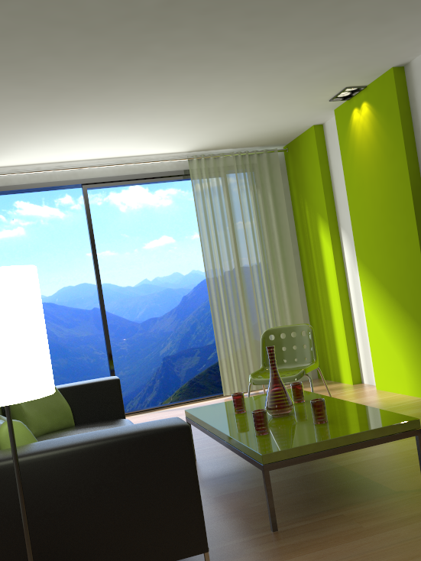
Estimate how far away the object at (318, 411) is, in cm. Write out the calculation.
Edges: (317, 398), (321, 424)
True size: about 13.7 cm
Apparent size = sqrt((321 - 317)^2 + (424 - 398)^2) = 26 px
Focal length: about 680 px
Distance = focal length * true size / apparent size = 680 * 13.7 / 26 = 358.3 cm
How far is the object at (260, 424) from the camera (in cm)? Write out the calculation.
Edges: (259, 409), (263, 435)
True size: about 13.7 cm
Apparent size = sqrt((263 - 259)^2 + (435 - 409)^2) = 26 px
Distance = focal length * true size / apparent size = 680 * 13.7 / 26 = 358.3 cm
